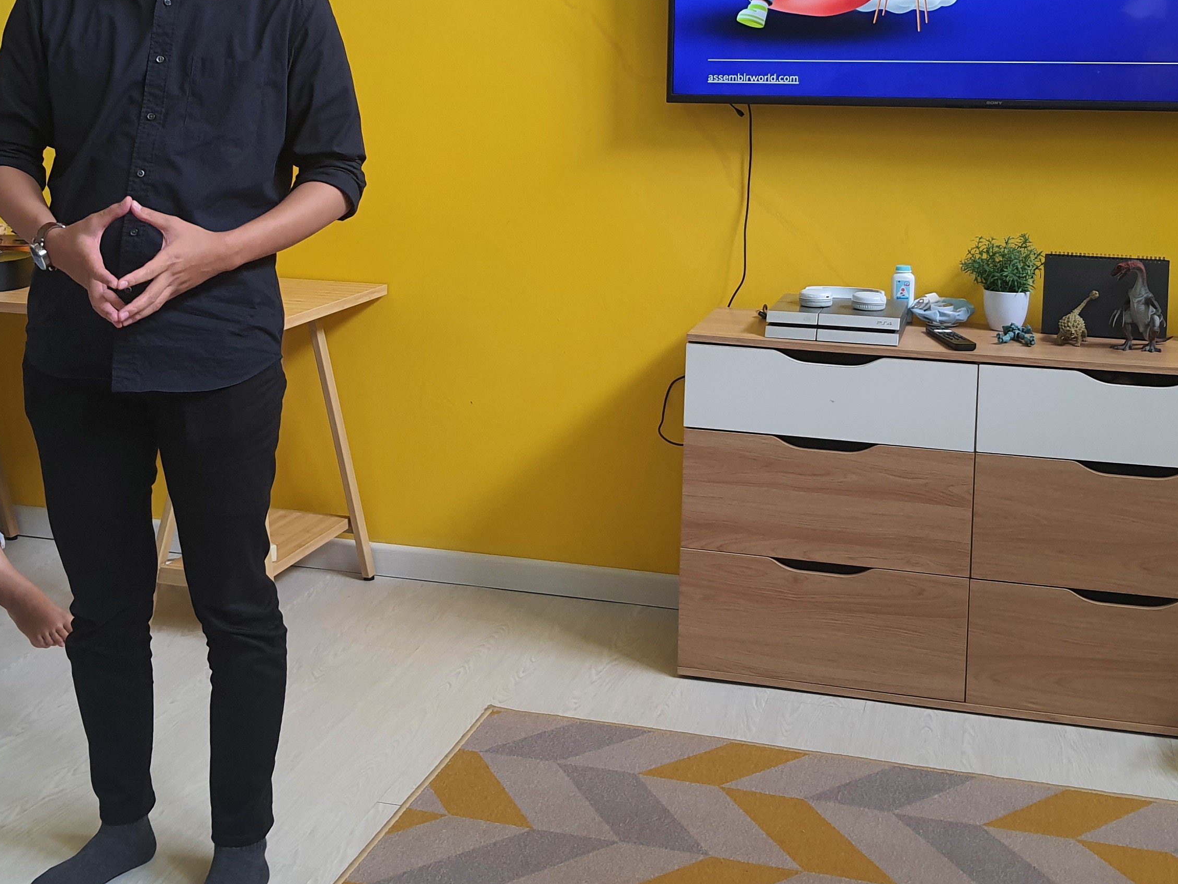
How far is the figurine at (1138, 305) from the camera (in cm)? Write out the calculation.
Edges: (1128, 259), (1128, 350)
Physical size ≈ 18.9 cm
Size in the image = 350 - 259 = 91 px
Focal length ≈ 1580 px
Distance from the camera = focal length * physical size / size in the image = 1580 * 18.9 / 91 = 328.2 cm
